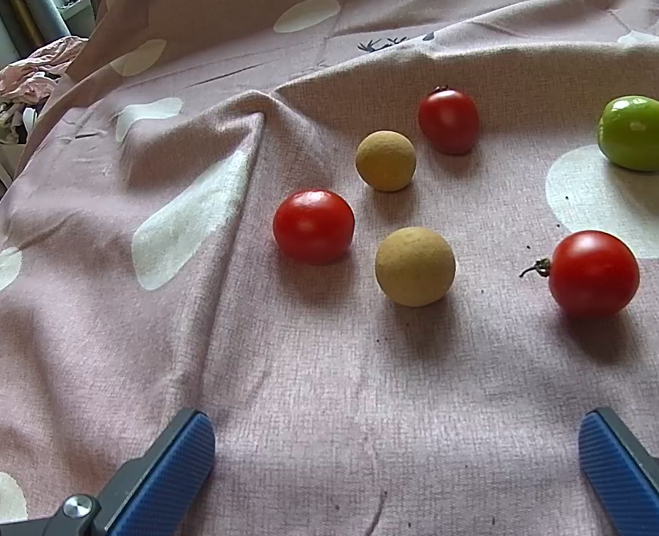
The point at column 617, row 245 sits 108 mm from the camera.
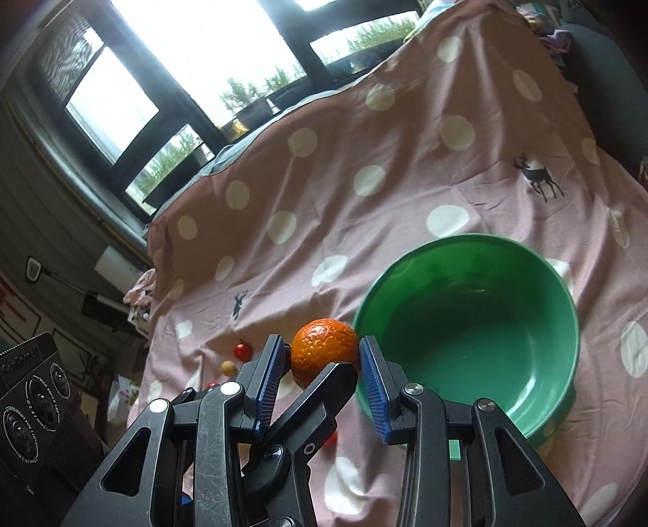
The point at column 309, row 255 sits 440 mm from the camera.
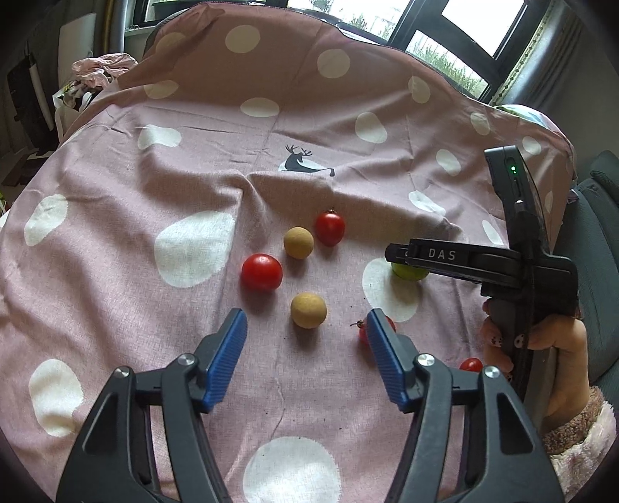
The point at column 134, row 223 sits 154 mm from the camera.
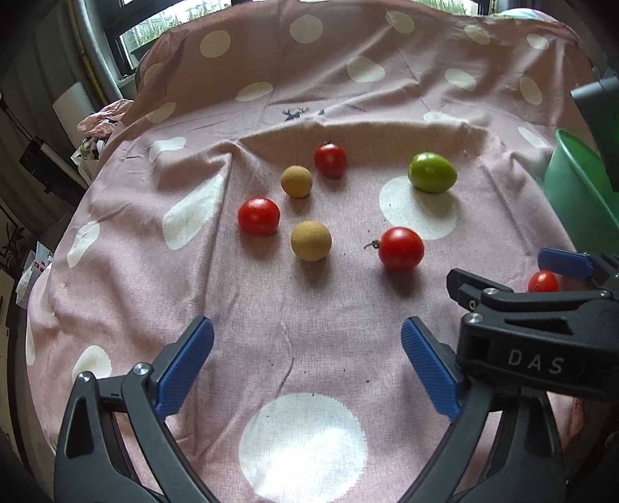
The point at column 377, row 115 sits 236 mm from the camera.
